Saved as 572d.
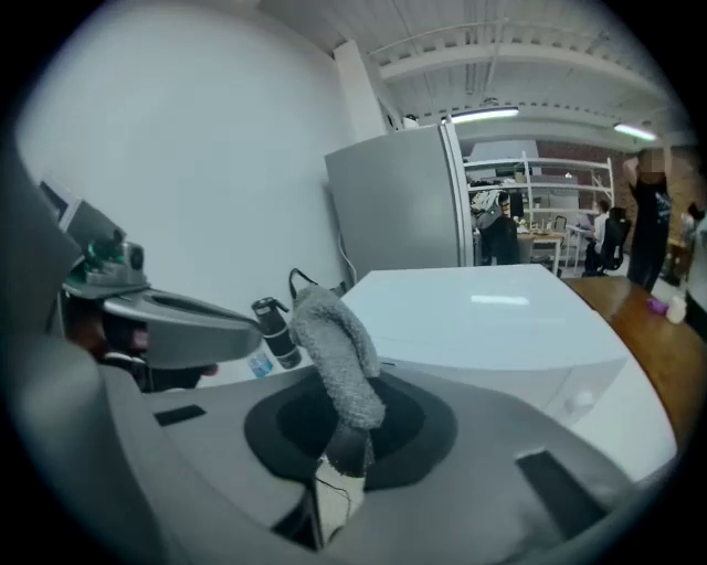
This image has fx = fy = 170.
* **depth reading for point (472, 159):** 103 inches
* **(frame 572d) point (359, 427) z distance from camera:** 3 inches
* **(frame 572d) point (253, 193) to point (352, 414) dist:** 28 inches
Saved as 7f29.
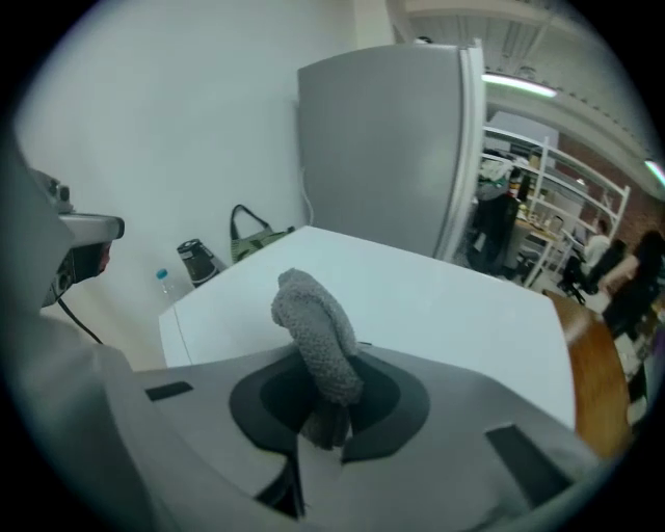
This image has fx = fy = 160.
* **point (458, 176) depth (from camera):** 13 inches
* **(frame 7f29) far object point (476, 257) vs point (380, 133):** point (476, 257)
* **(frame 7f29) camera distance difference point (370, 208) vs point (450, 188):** 6 inches
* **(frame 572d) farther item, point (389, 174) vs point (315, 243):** point (315, 243)
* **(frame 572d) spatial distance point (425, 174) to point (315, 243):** 22 inches
